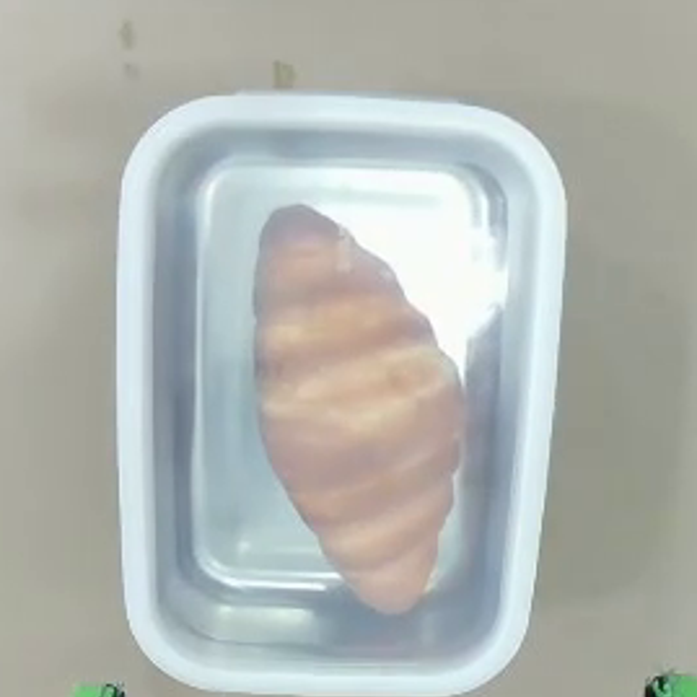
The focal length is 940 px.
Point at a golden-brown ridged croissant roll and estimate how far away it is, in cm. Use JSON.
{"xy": [358, 387], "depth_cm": 29.5}
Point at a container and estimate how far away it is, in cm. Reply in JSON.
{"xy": [340, 260], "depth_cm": 30.4}
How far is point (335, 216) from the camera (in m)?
0.323
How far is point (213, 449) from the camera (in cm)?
34.7
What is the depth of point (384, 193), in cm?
32.2
